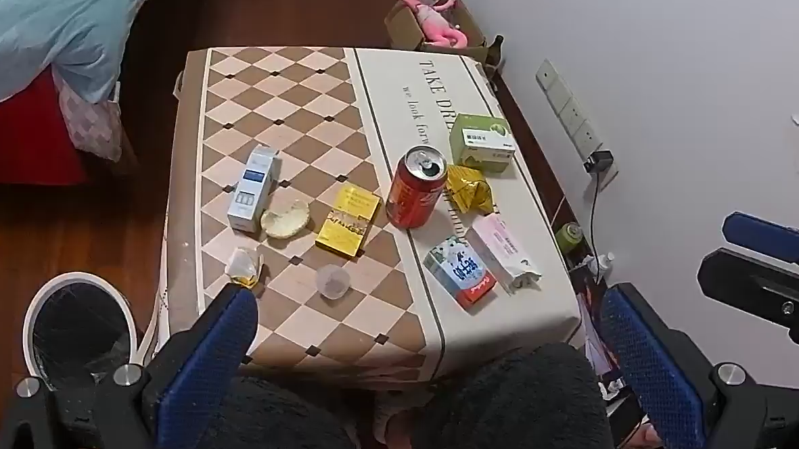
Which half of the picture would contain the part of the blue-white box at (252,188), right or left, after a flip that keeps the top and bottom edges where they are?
Right
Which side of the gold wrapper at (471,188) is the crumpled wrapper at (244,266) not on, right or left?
Right
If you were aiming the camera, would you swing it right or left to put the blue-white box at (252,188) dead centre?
Left
